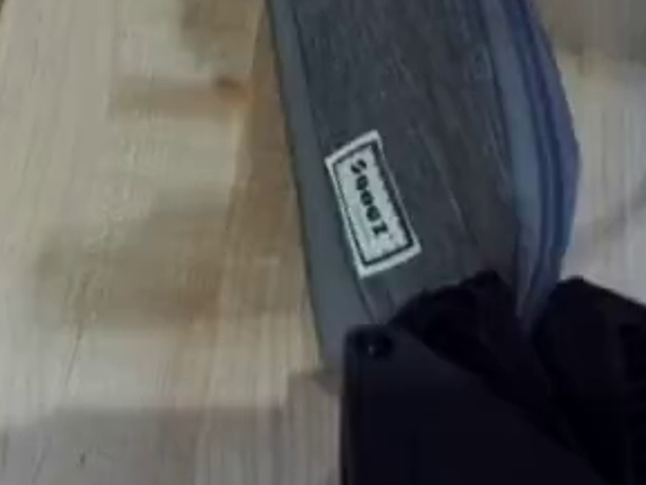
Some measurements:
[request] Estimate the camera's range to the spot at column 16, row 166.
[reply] 26.7 cm
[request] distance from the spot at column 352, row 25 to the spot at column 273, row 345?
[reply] 10.1 cm
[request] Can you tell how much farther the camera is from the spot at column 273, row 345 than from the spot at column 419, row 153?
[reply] 4.3 cm
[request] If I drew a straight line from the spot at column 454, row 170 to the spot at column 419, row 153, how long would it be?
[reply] 1.2 cm
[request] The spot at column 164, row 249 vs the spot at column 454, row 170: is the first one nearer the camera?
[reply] no
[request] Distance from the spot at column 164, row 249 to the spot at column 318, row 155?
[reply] 6.2 cm
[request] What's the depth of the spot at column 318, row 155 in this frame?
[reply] 24.0 cm
